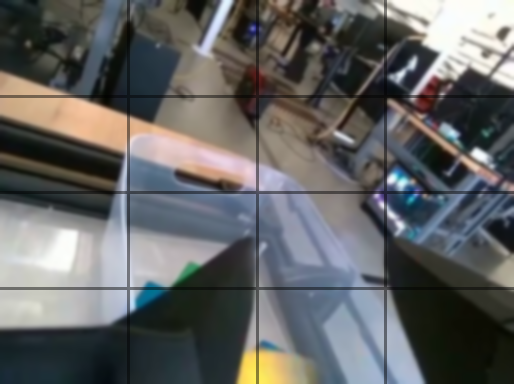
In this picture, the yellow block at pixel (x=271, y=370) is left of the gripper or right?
left
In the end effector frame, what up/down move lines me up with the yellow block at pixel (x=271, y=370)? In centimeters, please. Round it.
11 down
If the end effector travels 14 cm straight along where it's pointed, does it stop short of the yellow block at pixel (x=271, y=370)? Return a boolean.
False
